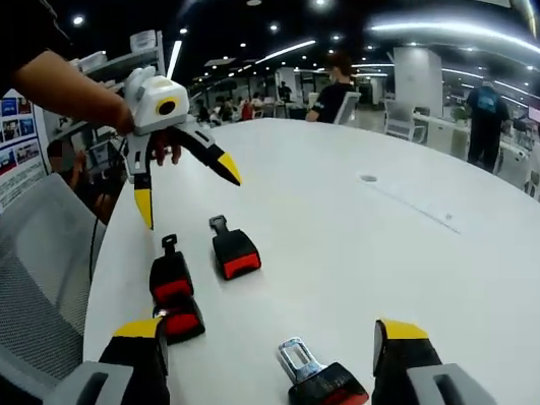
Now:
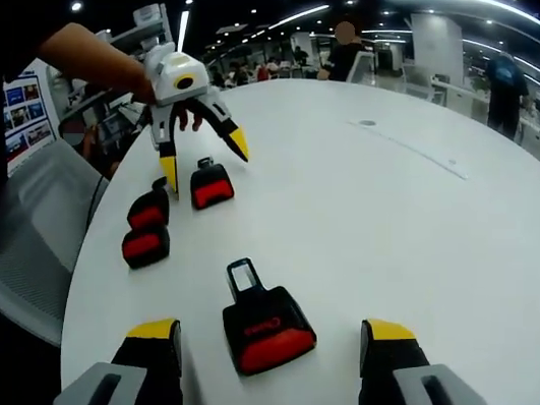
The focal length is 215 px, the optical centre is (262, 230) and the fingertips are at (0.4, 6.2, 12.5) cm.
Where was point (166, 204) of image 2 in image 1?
[183, 268]
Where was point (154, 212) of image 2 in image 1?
[180, 283]
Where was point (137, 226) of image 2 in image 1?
[162, 298]
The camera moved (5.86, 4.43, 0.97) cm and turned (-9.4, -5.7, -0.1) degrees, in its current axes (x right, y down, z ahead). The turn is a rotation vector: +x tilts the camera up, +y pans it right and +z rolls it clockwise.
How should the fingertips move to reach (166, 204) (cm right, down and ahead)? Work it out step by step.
Match in image 1: (183, 268)
Lens distortion: too large to triangulate
Depth ≈ 26.7 cm
Right of the camera ≈ -12.9 cm
Down from the camera ≈ -3.6 cm
From the fingertips = (right, down, depth) − fingertips = (-12.9, -3.6, 26.7) − (0.4, 6.2, 12.5) = (-13.3, -9.8, 14.2) cm
Would closing now pinch that exact spot? no
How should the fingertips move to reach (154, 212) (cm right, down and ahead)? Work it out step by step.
Match in image 1: (180, 283)
Lens distortion: too large to triangulate
Depth ≈ 23.4 cm
Right of the camera ≈ -13.0 cm
Down from the camera ≈ -2.2 cm
From the fingertips = (right, down, depth) − fingertips = (-13.0, -2.2, 23.4) − (0.4, 6.2, 12.5) = (-13.4, -8.4, 10.9) cm
Would closing now pinch that exact spot? no
